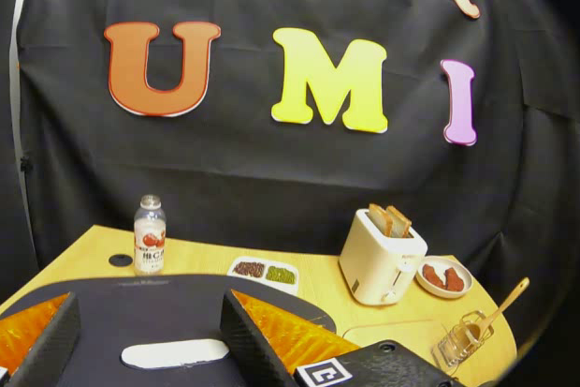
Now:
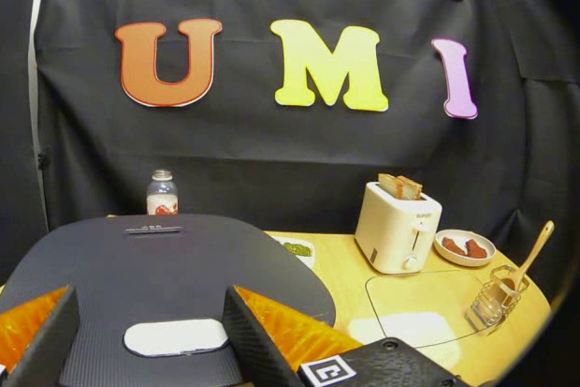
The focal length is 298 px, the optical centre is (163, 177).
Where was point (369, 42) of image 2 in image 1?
[375, 58]
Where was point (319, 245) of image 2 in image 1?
[303, 270]
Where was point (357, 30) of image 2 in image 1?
[365, 44]
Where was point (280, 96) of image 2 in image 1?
[276, 112]
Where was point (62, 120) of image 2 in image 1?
[45, 124]
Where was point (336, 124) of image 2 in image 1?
[331, 143]
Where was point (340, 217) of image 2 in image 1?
[325, 238]
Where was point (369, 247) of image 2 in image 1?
[352, 277]
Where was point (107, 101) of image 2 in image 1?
[93, 107]
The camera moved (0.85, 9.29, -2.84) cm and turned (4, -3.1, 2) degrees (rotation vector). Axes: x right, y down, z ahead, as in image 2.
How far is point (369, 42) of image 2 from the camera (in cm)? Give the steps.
Match in image 1: (375, 58)
Lens distortion: too large to triangulate
Depth ≈ 61.4 cm
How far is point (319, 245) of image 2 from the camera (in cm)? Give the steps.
Match in image 1: (303, 270)
Lens distortion: too large to triangulate
Depth ≈ 61.1 cm
